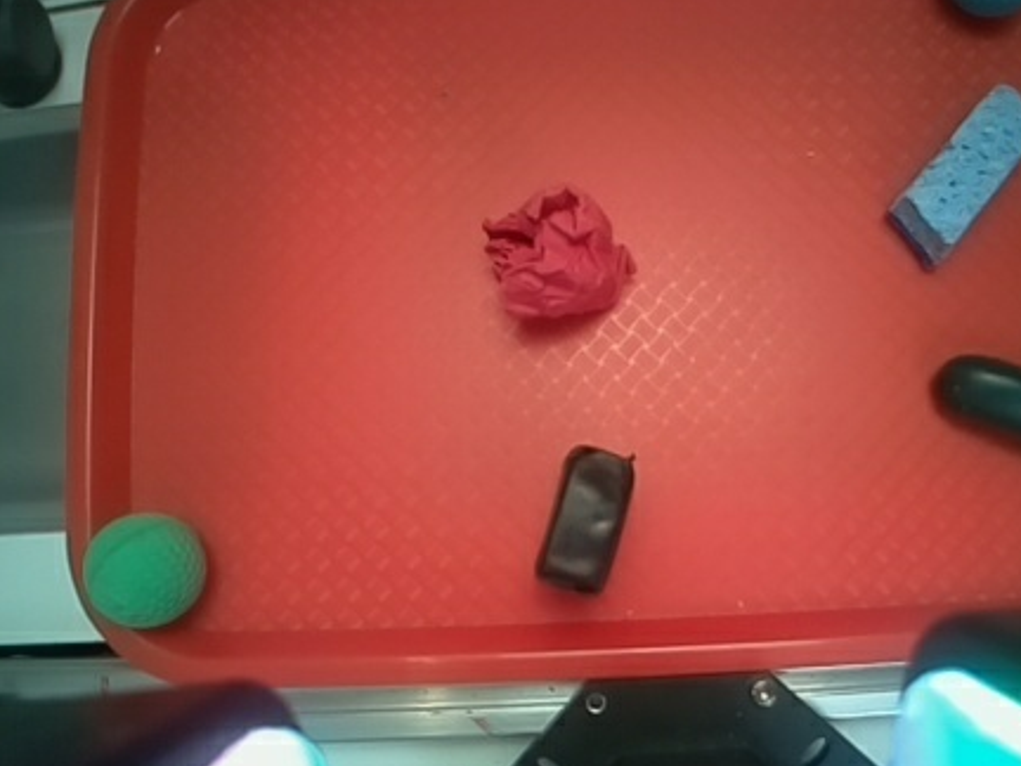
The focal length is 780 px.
the black box at (587, 521) tip-to-tip length:
45 millimetres
the black box at (587, 521) width (real):
23 millimetres
the green ball at (145, 570) grasp width:
39 millimetres
the red tray at (327, 157) → the green ball at (145, 570) length:
170 millimetres
